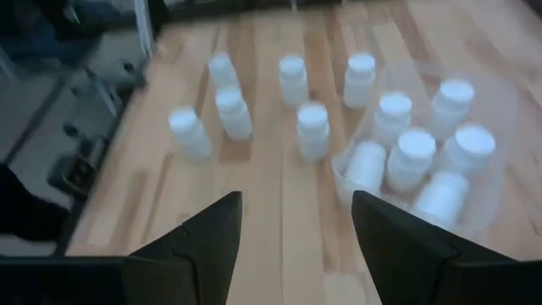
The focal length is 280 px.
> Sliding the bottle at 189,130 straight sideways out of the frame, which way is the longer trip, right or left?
right
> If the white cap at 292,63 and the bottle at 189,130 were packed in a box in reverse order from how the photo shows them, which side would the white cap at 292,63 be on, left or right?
left
